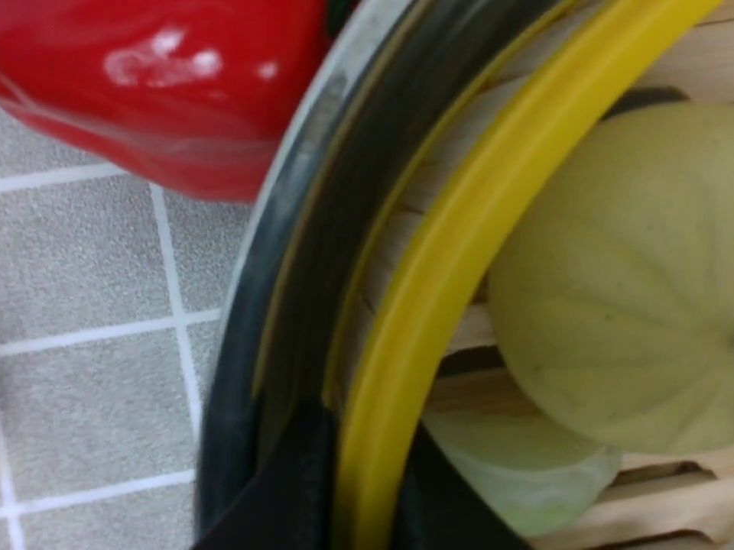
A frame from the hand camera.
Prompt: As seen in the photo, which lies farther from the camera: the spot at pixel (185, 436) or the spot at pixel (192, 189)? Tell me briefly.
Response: Probably the spot at pixel (185, 436).

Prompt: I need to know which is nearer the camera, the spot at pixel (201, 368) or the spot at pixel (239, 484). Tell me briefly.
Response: Looks like the spot at pixel (239, 484).

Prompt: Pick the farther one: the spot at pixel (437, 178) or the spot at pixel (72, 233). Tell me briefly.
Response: The spot at pixel (72, 233), by depth.

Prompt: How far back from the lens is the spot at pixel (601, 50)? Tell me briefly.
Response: Somewhere near 7.2cm.

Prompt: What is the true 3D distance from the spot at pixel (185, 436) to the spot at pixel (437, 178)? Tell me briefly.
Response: Roughly 10.1cm.

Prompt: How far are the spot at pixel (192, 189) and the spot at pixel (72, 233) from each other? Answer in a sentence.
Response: It comes to 3.9cm.

